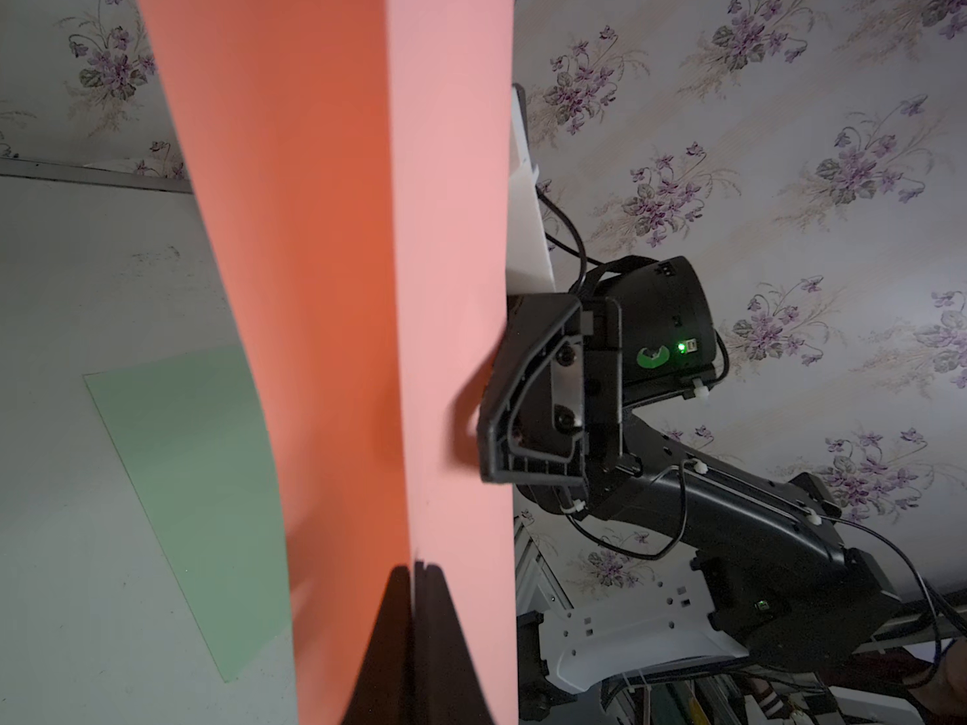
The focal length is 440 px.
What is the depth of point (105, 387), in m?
0.439
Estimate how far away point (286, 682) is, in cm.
42.2
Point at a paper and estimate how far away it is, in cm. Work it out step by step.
Pixel: (179, 408)
Endpoints: (161, 361), (284, 627)
Apparent size = √((284 − 161)² + (627 − 361)²) = 293 px
True size ≈ 29.5 cm
Depth = focal length × true size / apparent size = 440 × 29.5 / 293 = 44.3 cm
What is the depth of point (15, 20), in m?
0.416
